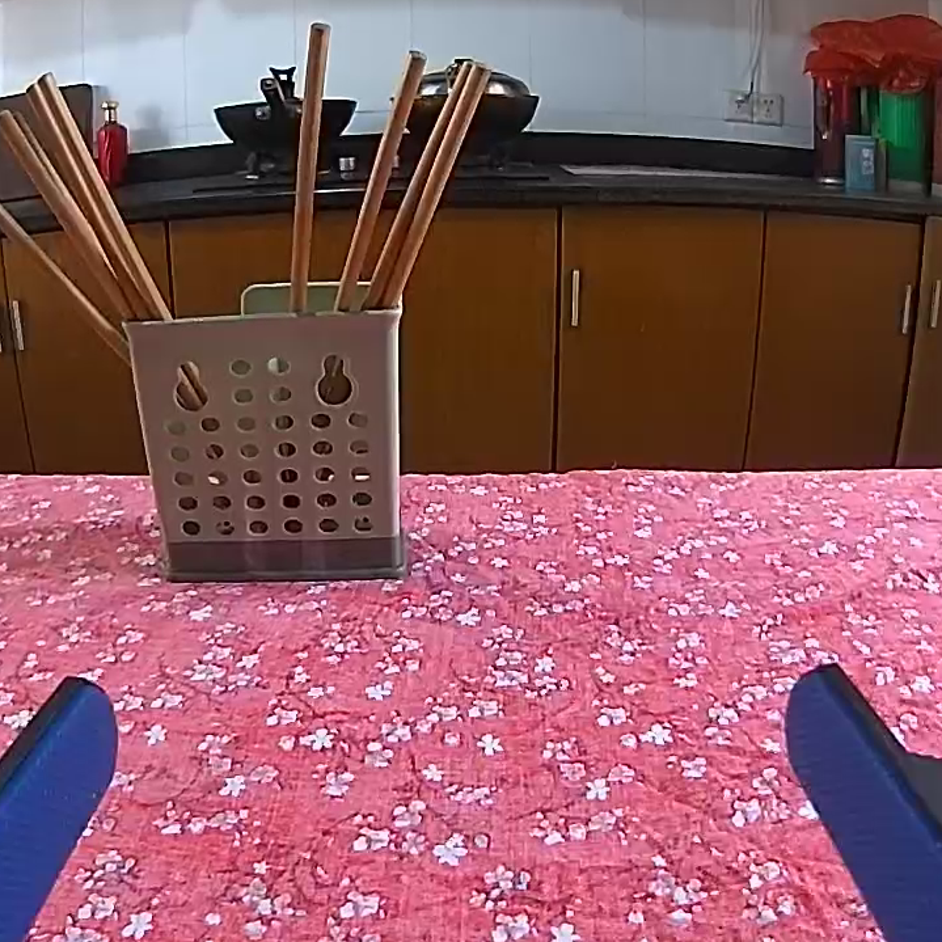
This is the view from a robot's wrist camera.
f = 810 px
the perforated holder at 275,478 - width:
0.128m
